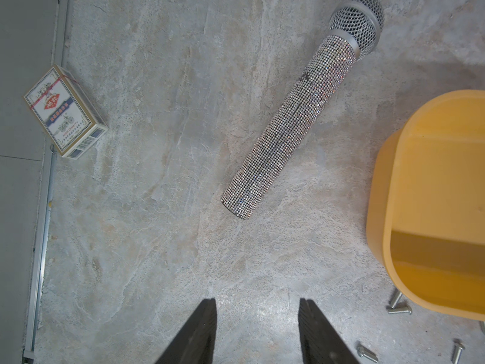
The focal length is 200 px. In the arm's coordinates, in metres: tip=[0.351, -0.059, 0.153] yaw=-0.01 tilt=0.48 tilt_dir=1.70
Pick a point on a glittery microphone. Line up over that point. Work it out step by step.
Glittery microphone: at (356, 23)
Going straight down, the gripper lands at: (268, 237)
Error right in the picture ≈ 0.080 m
Error up in the picture ≈ 0.187 m
Picture right, in the arm's axes = (cos(yaw), sin(yaw)) = (cos(-0.01), sin(-0.01)) = (1.000, -0.010)
Picture up, in the arm's axes = (-sin(yaw), cos(yaw)) = (0.010, 1.000)
Move = error right × picture right + error up × picture up = 0.080 × (1.000, -0.010) + 0.187 × (0.010, 1.000) = (0.082, 0.186) m
New position = tip + move = (0.351, -0.059) + (0.082, 0.186) = (0.433, 0.127) m
Distance to move = √(0.082² + 0.186²) = 0.203 m
Lined up to begin with (within 0.02 m)? 0.203 ≥ 0.02, so no
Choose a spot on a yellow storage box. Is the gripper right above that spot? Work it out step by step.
Yellow storage box: at (461, 228)
Going straight down, the gripper lands at: (268, 237)
Error right in the picture ≈ 0.203 m
Error up in the picture ≈ 0.013 m
Picture right, in the arm's axes = (cos(yaw), sin(yaw)) = (cos(-0.01), sin(-0.01)) = (1.000, -0.010)
Picture up, in the arm's axes = (-sin(yaw), cos(yaw)) = (0.010, 1.000)
Move = error right × picture right + error up × picture up = 0.203 × (1.000, -0.010) + 0.013 × (0.010, 1.000) = (0.203, 0.011) m
New position = tip + move = (0.351, -0.059) + (0.203, 0.011) = (0.554, -0.048) m
Distance to move = √(0.203² + 0.011²) = 0.203 m
Lined up (within 0.02 m)? 0.203 ≥ 0.02, so no
